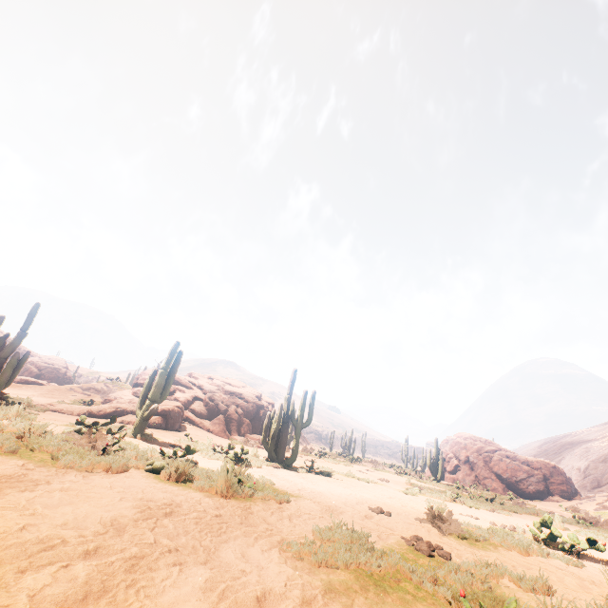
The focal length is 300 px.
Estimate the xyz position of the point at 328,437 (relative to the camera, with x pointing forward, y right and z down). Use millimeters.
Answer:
(66438, 5294, 29170)

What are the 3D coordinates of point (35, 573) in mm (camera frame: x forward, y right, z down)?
(2021, -1785, 1791)

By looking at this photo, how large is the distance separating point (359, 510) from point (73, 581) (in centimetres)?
580

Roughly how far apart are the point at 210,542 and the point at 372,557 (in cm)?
192

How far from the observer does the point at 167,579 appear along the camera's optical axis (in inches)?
88.3

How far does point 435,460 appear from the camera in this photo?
21.9 metres

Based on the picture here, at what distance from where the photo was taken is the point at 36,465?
466cm

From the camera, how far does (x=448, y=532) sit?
5.90 m

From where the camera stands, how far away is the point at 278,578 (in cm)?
264

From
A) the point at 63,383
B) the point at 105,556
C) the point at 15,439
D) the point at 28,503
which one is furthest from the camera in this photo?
the point at 63,383

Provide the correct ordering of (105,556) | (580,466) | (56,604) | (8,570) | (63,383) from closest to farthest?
(56,604)
(8,570)
(105,556)
(63,383)
(580,466)

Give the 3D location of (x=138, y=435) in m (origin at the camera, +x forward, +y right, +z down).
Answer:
(10.16, -5.54, 4.40)

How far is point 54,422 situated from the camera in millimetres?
9562

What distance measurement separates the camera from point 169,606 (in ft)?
6.48

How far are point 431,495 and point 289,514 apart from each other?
10.2 meters

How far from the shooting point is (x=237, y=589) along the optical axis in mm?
2330

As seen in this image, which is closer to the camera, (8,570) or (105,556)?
(8,570)

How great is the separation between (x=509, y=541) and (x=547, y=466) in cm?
2699

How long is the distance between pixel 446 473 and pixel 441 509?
2703 centimetres

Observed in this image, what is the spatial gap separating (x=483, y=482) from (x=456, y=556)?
28515 millimetres

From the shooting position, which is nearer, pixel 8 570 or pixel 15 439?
pixel 8 570

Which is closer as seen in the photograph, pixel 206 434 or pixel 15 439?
pixel 15 439

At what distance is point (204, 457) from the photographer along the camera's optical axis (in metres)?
9.66
